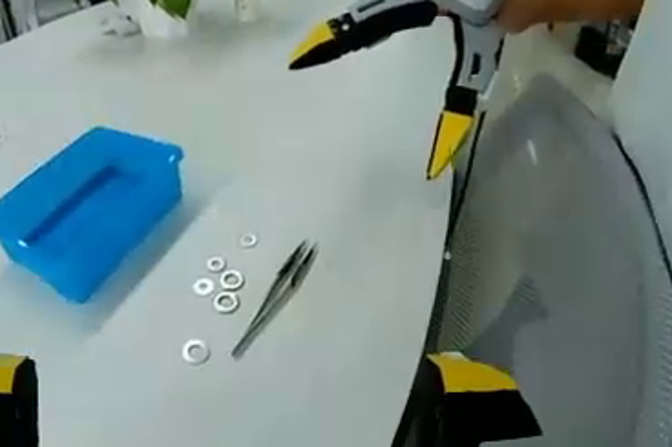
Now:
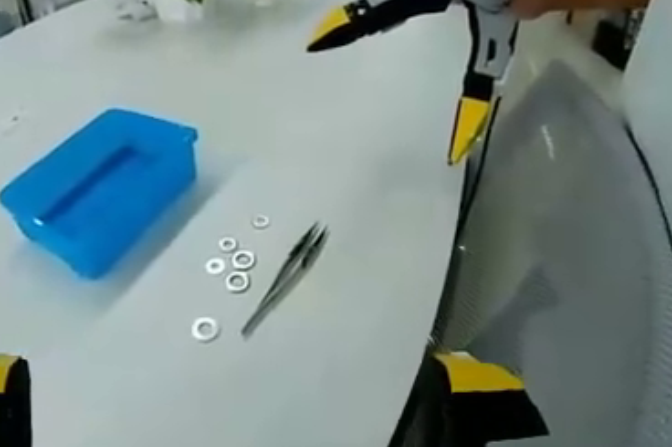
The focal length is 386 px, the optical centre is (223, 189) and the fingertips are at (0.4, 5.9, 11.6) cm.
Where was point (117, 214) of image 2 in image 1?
[101, 234]
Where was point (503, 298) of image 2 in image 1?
[493, 311]
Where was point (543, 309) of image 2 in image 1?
[533, 320]
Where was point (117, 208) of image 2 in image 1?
[101, 229]
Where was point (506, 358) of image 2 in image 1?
[499, 360]
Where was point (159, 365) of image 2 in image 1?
[150, 388]
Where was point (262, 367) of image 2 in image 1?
[253, 388]
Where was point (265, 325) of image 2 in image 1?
[255, 346]
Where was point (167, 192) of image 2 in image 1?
[152, 212]
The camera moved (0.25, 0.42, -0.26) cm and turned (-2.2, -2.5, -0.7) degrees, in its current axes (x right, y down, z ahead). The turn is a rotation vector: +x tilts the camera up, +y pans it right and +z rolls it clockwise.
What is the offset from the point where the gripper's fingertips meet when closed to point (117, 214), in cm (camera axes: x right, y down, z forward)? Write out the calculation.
Same point in image 1: (101, 234)
Lens distortion: small
With the camera's turn undone = (101, 234) rotated by (2.2, 2.5, 0.7) degrees = (119, 217)
Parallax in y = 217 − 214 = 3 px, too small to triangulate
Estimated depth ≈ 29.8 cm
Right of the camera ≈ -8.4 cm
Down from the camera ≈ 2.0 cm
From the fingertips = (right, down, depth) − fingertips = (-8.4, 2.0, 29.8) − (0.4, 5.9, 11.6) = (-8.8, -3.9, 18.2) cm
Is that point where the fingertips would close? no
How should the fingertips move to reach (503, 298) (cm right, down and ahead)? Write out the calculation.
Same point in image 1: (493, 311)
Lens distortion: too large to triangulate
Estimated depth ≈ 23.9 cm
Right of the camera ≈ 22.3 cm
Down from the camera ≈ 8.7 cm
From the fingertips = (right, down, depth) − fingertips = (22.3, 8.7, 23.9) − (0.4, 5.9, 11.6) = (21.9, 2.8, 12.3) cm
Is that point where the fingertips would close? no
